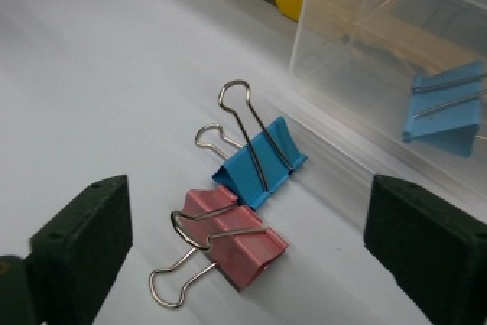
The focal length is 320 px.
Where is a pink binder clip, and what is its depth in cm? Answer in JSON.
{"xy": [217, 226], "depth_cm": 12.5}
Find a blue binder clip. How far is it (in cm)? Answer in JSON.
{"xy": [442, 123], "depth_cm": 12.8}
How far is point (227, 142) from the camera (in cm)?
17.0
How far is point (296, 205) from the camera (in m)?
0.150
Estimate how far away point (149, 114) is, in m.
0.182
